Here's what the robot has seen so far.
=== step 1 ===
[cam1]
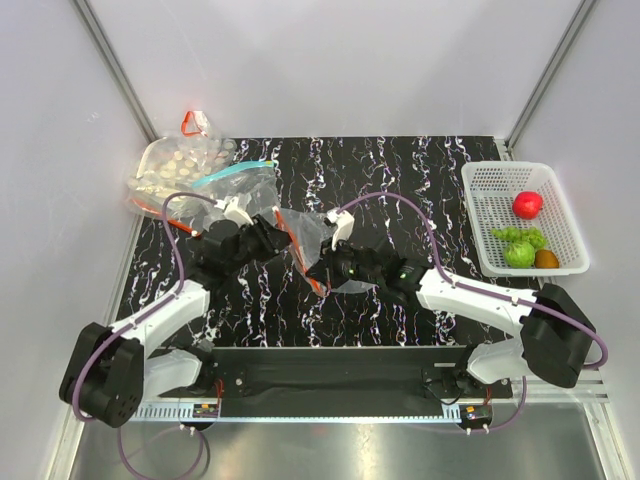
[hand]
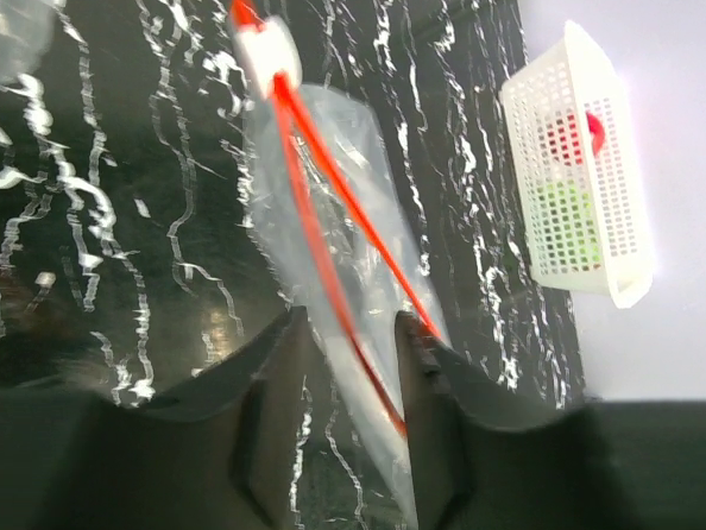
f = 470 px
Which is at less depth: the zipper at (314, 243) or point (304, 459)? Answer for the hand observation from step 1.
point (304, 459)
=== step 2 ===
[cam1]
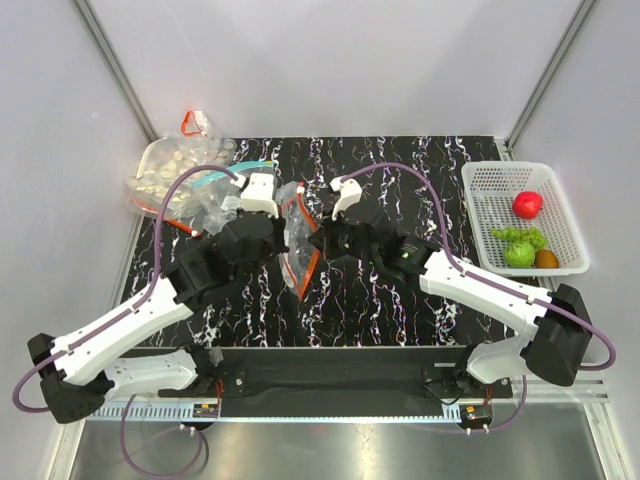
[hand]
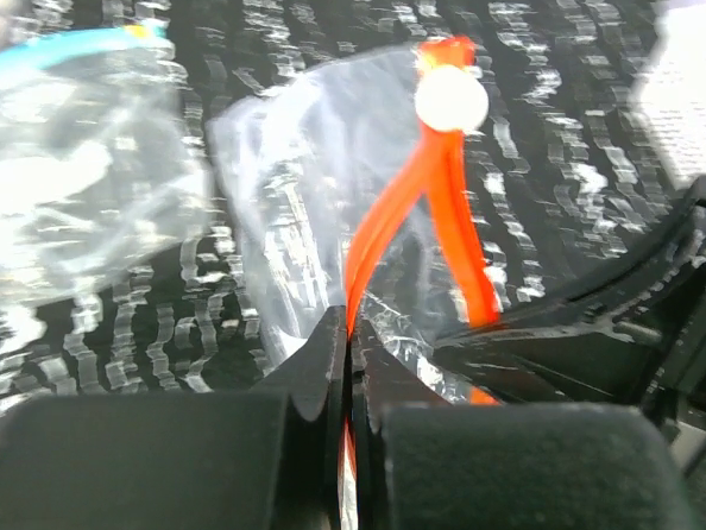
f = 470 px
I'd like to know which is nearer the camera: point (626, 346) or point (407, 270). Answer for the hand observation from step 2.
point (626, 346)
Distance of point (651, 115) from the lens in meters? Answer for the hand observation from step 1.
0.682 meters
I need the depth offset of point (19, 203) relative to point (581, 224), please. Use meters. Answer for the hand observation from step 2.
-0.131 meters
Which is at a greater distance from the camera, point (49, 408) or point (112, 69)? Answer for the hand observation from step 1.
point (112, 69)
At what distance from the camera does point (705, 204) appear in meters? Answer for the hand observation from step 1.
0.650 meters
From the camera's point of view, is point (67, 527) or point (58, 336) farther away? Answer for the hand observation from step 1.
point (58, 336)
